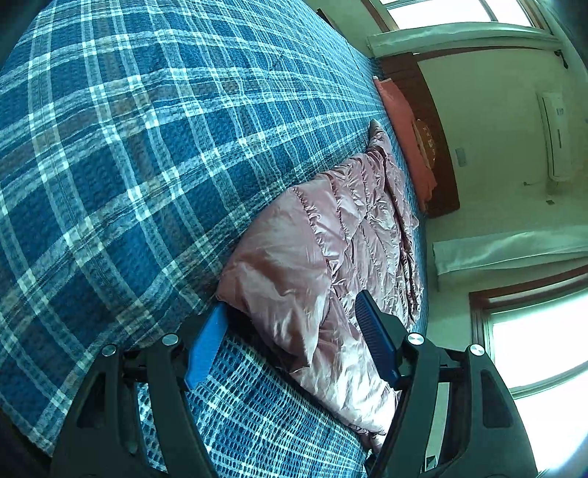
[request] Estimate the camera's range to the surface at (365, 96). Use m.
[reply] About 0.666 metres.
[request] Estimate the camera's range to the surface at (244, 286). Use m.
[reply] About 0.105 metres.
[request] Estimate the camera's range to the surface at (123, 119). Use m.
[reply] About 0.078 metres.
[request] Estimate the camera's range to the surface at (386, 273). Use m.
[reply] About 0.348 metres.
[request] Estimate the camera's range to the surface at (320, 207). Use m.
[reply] About 0.183 metres.
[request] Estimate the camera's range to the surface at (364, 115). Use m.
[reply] About 0.540 metres.
